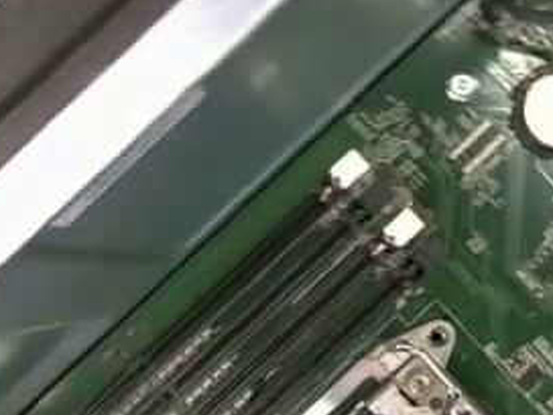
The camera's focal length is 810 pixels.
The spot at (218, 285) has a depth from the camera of 22 centimeters.
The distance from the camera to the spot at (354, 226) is 22 centimeters.
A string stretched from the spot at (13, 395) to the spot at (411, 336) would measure 11 centimeters.
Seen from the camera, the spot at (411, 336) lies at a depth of 22 centimeters.
